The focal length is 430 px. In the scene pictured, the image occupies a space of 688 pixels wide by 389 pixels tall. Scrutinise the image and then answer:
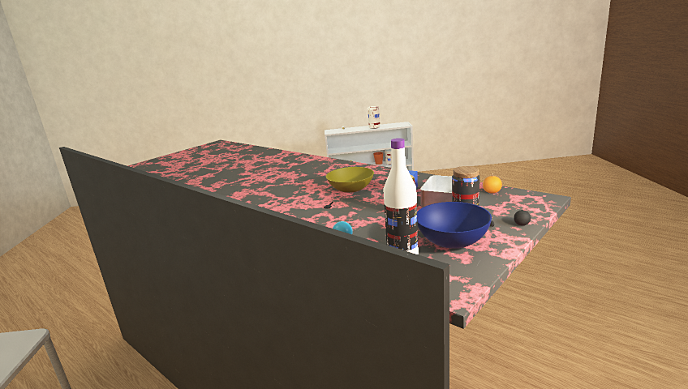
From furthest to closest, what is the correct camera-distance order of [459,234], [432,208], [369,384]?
1. [432,208]
2. [459,234]
3. [369,384]

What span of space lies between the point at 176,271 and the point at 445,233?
958 millimetres

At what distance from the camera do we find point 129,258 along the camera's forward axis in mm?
1782

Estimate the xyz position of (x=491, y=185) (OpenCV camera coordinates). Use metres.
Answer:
(0.471, -0.030, 1.375)

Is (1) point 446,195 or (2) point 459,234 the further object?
(1) point 446,195

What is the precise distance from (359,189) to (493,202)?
0.445 meters

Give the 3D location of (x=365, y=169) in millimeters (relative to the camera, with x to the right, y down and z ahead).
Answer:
(80, -92, 1594)

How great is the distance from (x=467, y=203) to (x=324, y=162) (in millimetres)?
866

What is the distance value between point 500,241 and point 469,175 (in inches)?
7.68

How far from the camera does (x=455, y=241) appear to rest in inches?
40.57

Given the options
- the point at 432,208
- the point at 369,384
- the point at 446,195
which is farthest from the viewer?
the point at 446,195

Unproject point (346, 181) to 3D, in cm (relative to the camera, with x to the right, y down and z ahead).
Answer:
(0.8, -5.0, 160.6)

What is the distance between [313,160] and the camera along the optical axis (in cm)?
195.4

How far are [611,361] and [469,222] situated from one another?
126.1 centimetres

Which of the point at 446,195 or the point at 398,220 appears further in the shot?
the point at 446,195

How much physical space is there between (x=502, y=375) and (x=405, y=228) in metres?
1.220

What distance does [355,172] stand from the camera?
1614 mm

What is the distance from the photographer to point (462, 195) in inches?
46.83

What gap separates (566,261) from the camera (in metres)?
2.629

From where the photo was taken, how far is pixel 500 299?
2.335m

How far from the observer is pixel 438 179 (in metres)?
1.438

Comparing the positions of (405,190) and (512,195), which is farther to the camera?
(512,195)

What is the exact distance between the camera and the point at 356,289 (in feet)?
2.861
